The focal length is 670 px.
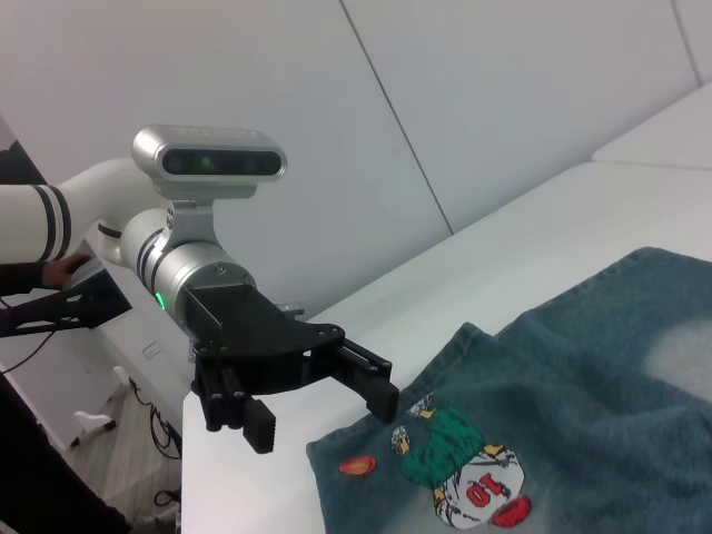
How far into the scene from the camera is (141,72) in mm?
743

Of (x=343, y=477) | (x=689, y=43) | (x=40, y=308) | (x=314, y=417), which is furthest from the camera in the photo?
(x=40, y=308)

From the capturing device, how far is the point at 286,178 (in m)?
0.811

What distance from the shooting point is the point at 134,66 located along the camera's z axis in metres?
0.739

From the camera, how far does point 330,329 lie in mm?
399

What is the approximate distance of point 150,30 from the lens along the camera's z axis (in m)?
0.736

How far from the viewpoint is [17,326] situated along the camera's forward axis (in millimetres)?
1415

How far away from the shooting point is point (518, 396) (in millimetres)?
455

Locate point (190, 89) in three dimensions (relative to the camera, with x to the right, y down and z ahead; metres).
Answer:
(-0.193, -0.201, 0.760)

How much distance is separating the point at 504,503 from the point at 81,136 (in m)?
0.590

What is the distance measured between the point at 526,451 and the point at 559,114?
1.862ft

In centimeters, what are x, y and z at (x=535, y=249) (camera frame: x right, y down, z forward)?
(17.9, -1.9, 69.9)

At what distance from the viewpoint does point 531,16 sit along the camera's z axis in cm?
82.7

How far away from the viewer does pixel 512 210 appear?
0.835 meters

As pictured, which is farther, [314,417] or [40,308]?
[40,308]

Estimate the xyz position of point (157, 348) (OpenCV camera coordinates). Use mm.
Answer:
(-451, 177, 1486)

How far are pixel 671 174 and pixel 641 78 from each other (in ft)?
0.775

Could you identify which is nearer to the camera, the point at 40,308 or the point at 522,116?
the point at 522,116

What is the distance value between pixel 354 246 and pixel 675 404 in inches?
20.47

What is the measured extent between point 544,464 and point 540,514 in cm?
3.5

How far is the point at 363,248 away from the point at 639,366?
17.99 inches

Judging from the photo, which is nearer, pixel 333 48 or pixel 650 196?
pixel 650 196

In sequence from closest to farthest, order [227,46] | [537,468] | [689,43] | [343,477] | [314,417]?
[537,468], [343,477], [314,417], [227,46], [689,43]
